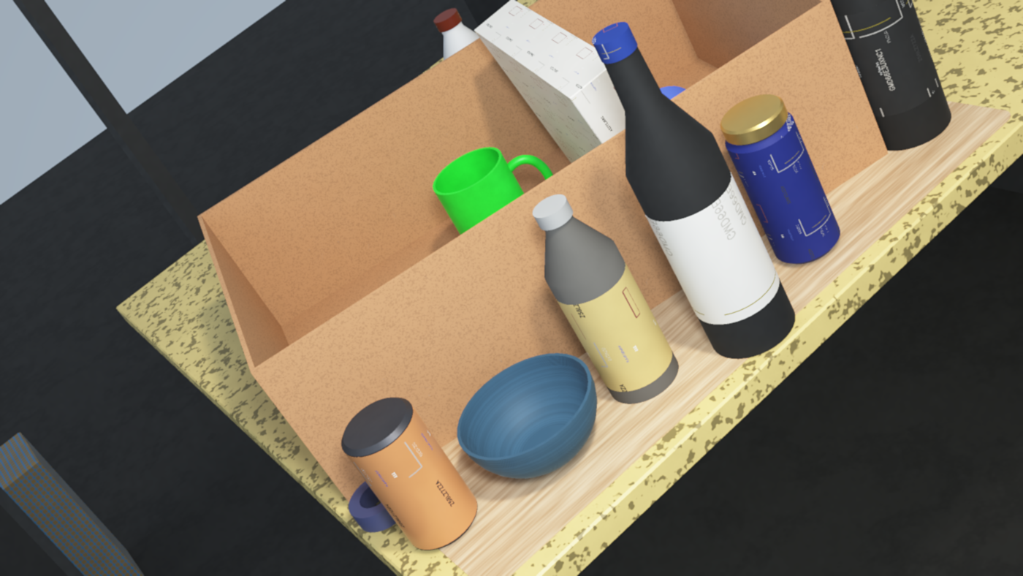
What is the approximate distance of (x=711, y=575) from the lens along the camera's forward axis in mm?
2016

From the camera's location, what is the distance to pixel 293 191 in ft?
4.883

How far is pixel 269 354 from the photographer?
4.198ft

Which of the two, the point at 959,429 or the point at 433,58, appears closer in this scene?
the point at 959,429

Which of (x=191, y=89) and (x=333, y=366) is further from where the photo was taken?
(x=191, y=89)

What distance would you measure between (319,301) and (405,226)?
13.4 cm

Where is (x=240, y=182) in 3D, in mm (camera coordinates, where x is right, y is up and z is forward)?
(-880, 342, 4278)

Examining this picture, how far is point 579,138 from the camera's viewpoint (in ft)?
4.251

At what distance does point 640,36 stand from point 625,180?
439mm

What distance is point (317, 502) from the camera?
8.719 ft

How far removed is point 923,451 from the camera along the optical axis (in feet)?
6.603

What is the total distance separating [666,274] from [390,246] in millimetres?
441

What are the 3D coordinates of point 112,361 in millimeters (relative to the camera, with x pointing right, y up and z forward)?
(-1105, -203, 3652)

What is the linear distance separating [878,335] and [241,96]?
128.95 inches

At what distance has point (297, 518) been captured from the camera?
264.7 cm

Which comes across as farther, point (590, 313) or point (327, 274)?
point (327, 274)

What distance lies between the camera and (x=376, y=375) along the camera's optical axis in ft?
3.809
